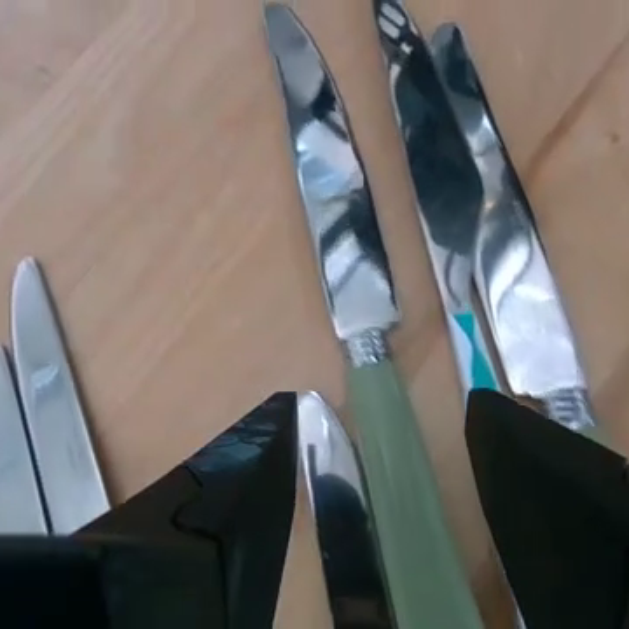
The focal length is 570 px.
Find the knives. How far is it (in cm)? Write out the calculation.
Pixel: (331, 194)
Endpoints: (333, 326), (399, 309)
Apparent size = sqrt((399 - 333)^2 + (326 - 309)^2) = 68 px
Actual size ≈ 1.7 cm
Distance from the camera = focal length * actual size / apparent size = 570 * 1.7 / 68 = 14.2 cm
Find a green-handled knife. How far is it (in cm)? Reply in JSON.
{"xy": [407, 509], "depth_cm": 12.8}
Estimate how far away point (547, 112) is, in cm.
16.0
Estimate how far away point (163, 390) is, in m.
0.14
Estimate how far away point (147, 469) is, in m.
0.14
